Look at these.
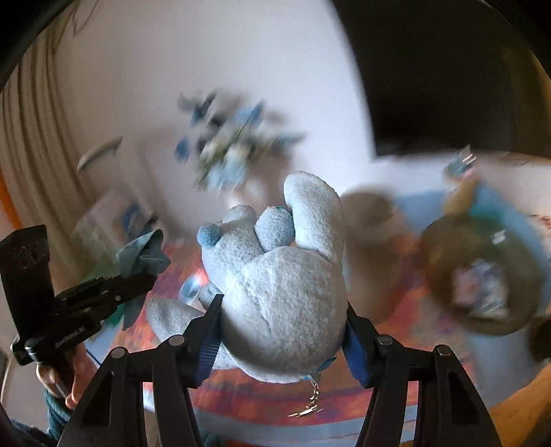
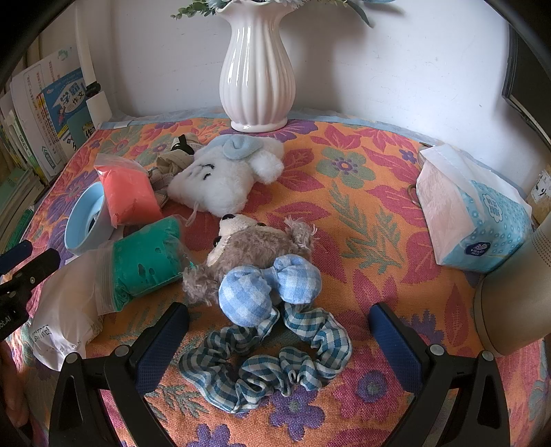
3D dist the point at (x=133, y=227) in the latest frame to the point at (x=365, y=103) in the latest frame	36.4cm
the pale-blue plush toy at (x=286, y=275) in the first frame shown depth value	9.6cm
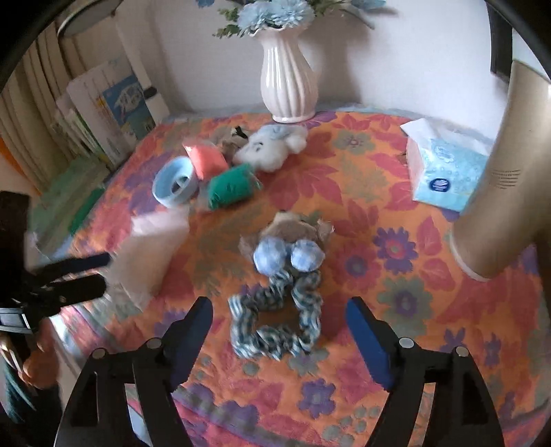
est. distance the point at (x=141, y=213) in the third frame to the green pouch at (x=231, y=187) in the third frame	15.7cm
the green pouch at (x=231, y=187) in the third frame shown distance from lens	19.8cm
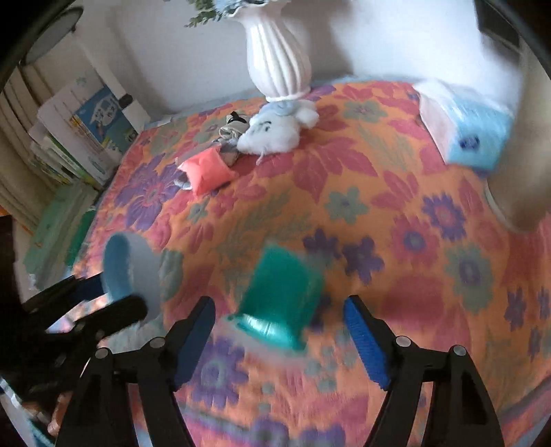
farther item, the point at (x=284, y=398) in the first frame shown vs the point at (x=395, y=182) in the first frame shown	The point at (x=395, y=182) in the first frame shown
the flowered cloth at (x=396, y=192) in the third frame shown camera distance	18.8cm
